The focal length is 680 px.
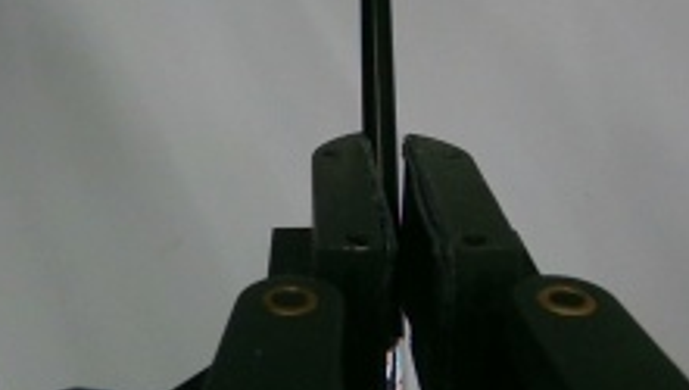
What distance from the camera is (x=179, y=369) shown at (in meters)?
0.21

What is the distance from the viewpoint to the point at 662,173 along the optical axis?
21.6 centimetres

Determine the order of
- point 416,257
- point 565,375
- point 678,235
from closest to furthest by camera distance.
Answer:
point 565,375, point 416,257, point 678,235

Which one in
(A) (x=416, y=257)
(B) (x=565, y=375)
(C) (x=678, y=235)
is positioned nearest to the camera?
(B) (x=565, y=375)

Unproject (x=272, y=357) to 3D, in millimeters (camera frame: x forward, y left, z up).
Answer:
(63, 7, -15)

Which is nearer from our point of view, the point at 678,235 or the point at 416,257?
the point at 416,257

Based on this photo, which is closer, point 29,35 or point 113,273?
point 113,273

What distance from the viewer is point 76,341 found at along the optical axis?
21.8 centimetres

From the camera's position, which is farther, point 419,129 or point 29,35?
point 29,35

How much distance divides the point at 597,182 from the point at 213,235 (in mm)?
125

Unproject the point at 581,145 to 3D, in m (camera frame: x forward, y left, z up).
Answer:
(0.221, -0.077, 0.017)

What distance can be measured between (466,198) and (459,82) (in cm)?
15.0

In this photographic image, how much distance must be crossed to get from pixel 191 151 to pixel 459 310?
172 millimetres

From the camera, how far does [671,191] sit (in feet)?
0.70

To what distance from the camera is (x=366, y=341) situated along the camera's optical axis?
7.8cm

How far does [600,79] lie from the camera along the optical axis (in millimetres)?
227

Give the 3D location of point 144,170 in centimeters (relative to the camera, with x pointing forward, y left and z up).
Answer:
(23.3, 6.9, 0.9)

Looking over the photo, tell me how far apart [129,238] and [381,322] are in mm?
167

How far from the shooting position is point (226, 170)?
0.23 m

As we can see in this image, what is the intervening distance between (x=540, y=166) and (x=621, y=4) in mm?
67

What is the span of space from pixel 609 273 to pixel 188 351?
13.2 cm

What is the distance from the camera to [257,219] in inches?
8.84

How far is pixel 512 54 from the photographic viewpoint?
0.23 meters
